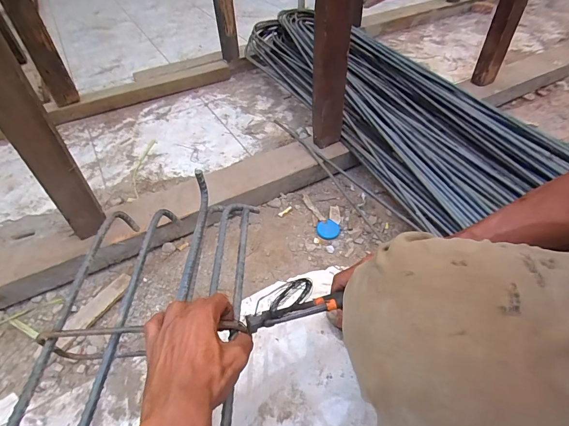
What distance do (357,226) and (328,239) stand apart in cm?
7.7

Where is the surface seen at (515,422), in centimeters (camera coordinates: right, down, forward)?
(9.9, 9.0, 14.1)

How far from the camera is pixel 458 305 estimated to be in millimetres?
154

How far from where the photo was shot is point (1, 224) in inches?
31.94

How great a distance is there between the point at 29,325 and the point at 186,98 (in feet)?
2.768

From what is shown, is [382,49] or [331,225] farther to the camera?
[382,49]

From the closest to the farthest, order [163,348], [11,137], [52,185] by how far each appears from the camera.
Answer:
[163,348], [11,137], [52,185]

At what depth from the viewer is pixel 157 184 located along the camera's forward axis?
88.9 cm

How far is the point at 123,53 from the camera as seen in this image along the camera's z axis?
1.458 metres

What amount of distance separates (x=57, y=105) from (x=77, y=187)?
0.625 metres

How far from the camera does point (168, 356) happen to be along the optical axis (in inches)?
12.02

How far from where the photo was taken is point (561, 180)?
362 millimetres

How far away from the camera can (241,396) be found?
53.4 cm

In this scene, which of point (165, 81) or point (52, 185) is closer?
point (52, 185)

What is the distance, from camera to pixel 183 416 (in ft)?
0.811

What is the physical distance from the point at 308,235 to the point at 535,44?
5.046 feet

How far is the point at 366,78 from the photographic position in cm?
101.4

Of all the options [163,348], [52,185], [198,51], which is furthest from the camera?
[198,51]

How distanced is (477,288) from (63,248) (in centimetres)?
75.1

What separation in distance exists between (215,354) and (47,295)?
0.555 metres

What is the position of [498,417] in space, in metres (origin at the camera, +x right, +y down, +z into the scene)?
(0.091, 0.087, 0.141)

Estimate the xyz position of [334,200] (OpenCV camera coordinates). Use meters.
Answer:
(0.125, -0.031, 0.834)
